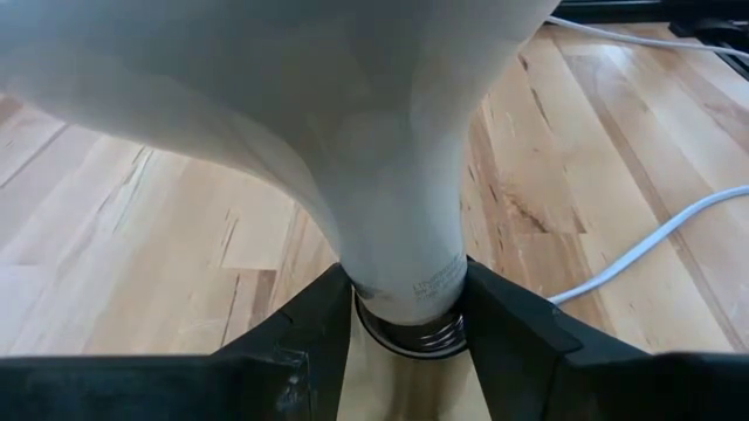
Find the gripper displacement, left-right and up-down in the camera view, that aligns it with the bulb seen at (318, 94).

1 in left, 2 in up.

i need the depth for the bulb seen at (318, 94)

About 2 in.

